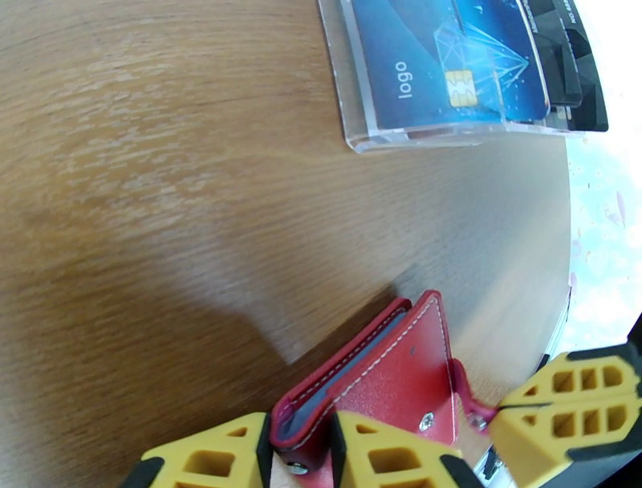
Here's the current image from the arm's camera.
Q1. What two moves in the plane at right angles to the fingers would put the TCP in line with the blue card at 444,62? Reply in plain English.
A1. I'd say 0.036 meters right and 0.096 meters up.

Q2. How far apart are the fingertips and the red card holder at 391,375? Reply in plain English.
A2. Around 0.029 meters to the red card holder at 391,375.

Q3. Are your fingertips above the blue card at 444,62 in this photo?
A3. No.

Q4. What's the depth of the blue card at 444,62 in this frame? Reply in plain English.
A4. Maybe 0.077 meters.

